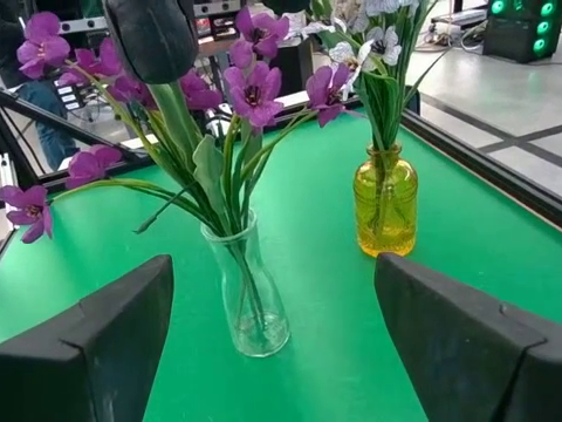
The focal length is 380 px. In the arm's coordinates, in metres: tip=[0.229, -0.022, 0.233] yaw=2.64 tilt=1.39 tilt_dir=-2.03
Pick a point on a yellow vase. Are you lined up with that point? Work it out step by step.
Yellow vase: at (384, 209)
Spot straight below the gripper: below the image
Error right in the image ≈ 0.114 m
Error up in the image ≈ 0.261 m
Image right, in the arm's axes = (cos(yaw), sin(yaw)) = (cos(2.64), sin(2.64)) = (-0.877, 0.481)
Image up, in the arm's axes = (-sin(yaw), cos(yaw)) = (-0.481, -0.877)
Move = error right * image right + error up * image up = 0.114 * (-0.877, 0.481) + 0.261 * (-0.481, -0.877) = (-0.226, -0.174) m
Goal = tip + move = (0.229, -0.022) + (-0.226, -0.174) = (0.003, -0.196) m
Length of the move = sqrt((-0.226)^2 + (-0.174)^2) = 0.285 m
Lined up (within 0.02 m)? 0.285 >= 0.02, so no
